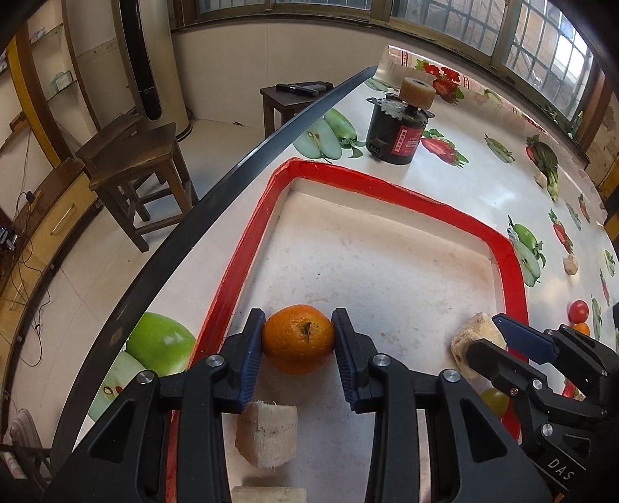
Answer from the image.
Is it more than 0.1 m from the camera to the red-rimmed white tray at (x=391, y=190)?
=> yes
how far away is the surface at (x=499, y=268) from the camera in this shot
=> 0.153 m
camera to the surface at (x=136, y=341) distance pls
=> 0.105 m
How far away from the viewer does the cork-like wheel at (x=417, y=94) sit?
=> 0.160 m
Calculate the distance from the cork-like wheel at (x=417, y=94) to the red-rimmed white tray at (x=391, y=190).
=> 0.110 m
